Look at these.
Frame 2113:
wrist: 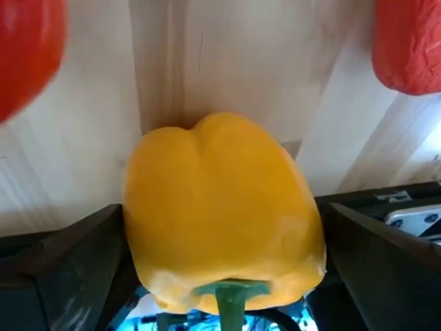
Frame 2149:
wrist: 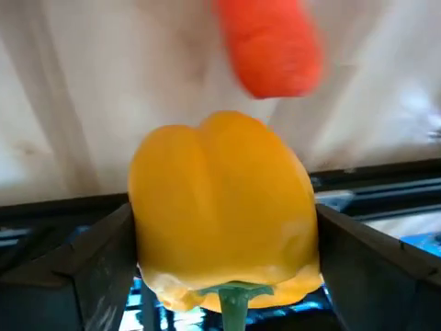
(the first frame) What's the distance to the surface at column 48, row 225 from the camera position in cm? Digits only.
16.8

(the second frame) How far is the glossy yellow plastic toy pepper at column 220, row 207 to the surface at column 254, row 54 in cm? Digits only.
5.8

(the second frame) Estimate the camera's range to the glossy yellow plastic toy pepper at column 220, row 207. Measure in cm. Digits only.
8.6

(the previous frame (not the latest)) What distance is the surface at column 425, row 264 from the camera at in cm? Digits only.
6.8

